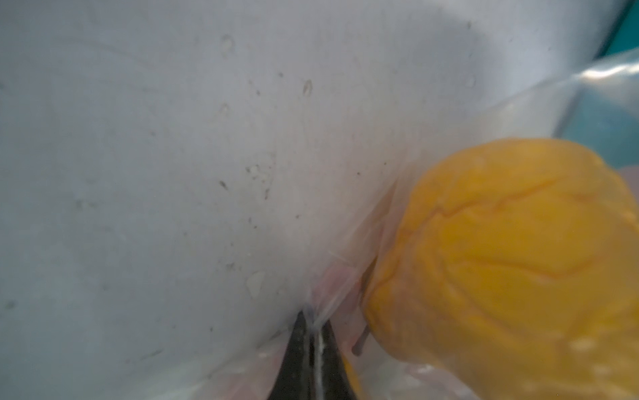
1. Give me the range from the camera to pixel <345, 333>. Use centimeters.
10.2 centimeters.
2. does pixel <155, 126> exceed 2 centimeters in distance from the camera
Yes.
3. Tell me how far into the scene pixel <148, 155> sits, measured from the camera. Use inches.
1.9 inches.
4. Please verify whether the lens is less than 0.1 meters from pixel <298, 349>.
Yes.
